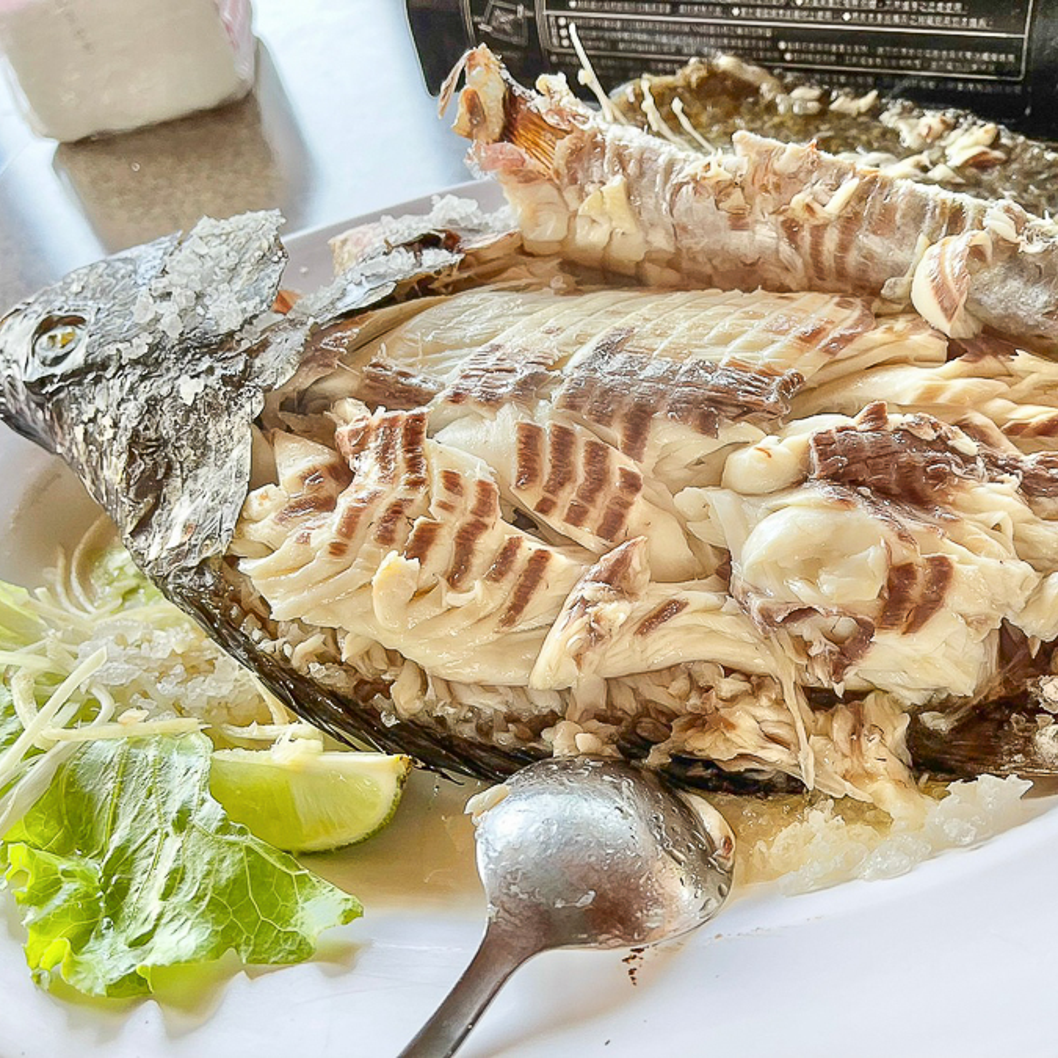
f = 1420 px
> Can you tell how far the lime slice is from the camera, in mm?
286 millimeters
